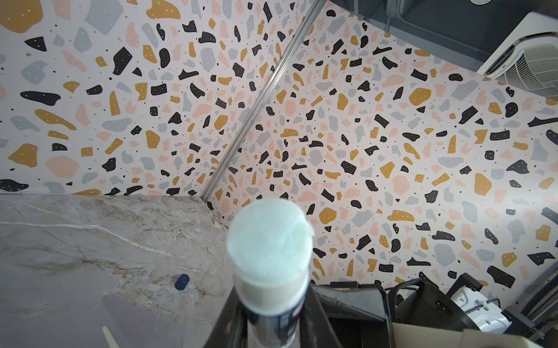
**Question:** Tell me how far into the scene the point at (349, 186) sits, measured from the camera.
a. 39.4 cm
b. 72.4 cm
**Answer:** b

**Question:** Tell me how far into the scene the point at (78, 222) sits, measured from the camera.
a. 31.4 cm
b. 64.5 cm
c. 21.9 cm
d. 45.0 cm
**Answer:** d

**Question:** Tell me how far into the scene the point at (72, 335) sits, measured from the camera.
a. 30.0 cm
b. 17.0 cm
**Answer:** a

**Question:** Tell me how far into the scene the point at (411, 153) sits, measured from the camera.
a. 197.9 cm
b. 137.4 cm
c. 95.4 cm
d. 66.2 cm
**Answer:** d

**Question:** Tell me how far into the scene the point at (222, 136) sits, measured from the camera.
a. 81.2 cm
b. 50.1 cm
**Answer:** a

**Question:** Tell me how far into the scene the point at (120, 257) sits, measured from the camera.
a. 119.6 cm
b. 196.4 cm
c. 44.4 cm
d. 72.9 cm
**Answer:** c

